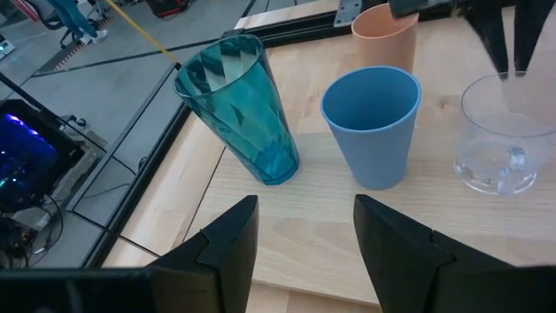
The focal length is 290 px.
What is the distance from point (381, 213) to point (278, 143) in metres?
0.224

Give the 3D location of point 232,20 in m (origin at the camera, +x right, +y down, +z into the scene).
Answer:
(-0.482, -1.436, 3.048)

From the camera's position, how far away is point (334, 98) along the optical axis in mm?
268

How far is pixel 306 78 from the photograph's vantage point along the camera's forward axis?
21.41 inches

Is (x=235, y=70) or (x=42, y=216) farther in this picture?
(x=42, y=216)

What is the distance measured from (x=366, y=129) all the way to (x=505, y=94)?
0.410ft

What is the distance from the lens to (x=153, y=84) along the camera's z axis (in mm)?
2707

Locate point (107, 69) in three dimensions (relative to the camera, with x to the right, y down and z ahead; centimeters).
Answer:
(-199.0, -101.4, 335.5)

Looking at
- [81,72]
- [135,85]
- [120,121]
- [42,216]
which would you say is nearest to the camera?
[42,216]

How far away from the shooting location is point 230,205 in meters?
0.357

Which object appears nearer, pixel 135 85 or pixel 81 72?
pixel 135 85

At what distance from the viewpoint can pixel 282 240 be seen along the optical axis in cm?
30.1

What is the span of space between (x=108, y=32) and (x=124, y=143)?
3.067 metres

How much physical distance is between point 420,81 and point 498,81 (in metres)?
0.199

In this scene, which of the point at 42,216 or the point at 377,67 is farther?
the point at 42,216

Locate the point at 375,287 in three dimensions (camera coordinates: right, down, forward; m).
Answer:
(0.030, 0.041, 0.087)

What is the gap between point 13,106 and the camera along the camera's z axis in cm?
178.5

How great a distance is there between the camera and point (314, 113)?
474mm

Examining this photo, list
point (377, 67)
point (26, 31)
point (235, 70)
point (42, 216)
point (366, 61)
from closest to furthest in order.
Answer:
point (377, 67)
point (235, 70)
point (366, 61)
point (42, 216)
point (26, 31)

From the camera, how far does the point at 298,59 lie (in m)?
0.592

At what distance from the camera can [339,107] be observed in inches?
10.82

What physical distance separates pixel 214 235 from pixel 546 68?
499 mm

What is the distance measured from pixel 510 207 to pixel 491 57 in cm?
13.3
